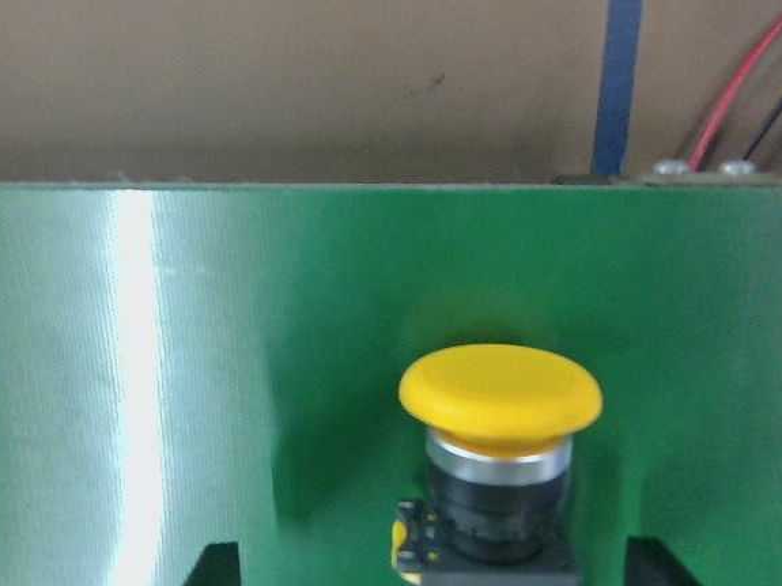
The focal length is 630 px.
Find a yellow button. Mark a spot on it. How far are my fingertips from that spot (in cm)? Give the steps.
Where the fingertips would meet: pixel (428, 554), depth ≈ 16.0 cm
Yellow button: pixel (498, 400), depth ≈ 12.5 cm
Ahead = object depth - fingertip depth = 12.5 - 16.0 = -3.5 cm
Right of the fingertips ≈ 1.1 cm
Down from the fingertips ≈ -4.3 cm
Total distance = √(ahead² + right² + down²) = √((-3.5)² + 1.1² + (-4.3)²) = 5.7 cm
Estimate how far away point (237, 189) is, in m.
0.139
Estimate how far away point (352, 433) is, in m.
0.152
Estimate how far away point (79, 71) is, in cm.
20.2
